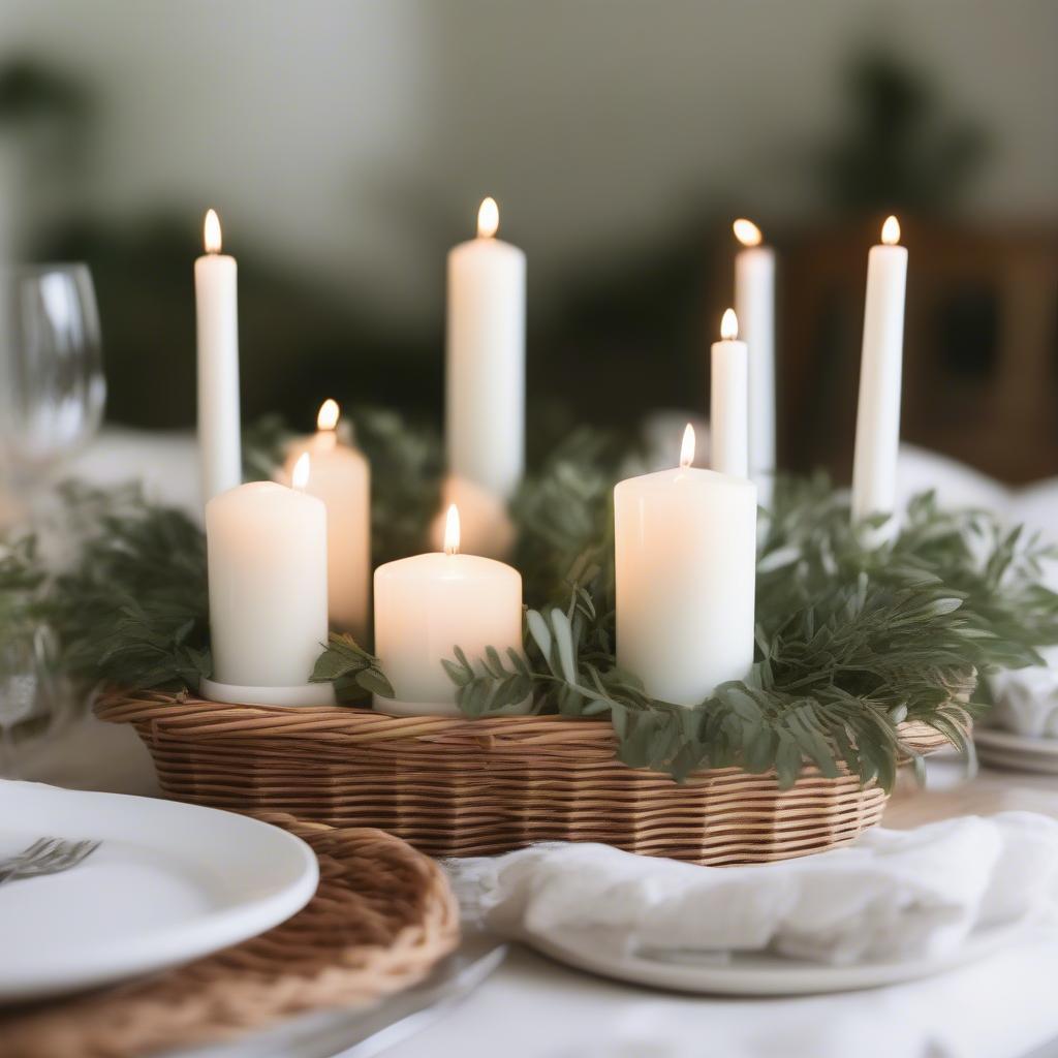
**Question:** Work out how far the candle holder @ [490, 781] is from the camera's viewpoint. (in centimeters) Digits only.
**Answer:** 101.4

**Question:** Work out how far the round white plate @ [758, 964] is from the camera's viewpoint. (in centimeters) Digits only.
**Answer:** 91.0

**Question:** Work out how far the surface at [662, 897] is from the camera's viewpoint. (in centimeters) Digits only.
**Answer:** 90.5

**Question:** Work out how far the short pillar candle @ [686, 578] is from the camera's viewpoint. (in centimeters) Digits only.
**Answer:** 103.9

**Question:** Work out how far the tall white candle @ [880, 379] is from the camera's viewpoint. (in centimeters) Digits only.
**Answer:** 123.7

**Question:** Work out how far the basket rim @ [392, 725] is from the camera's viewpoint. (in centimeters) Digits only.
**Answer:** 98.8

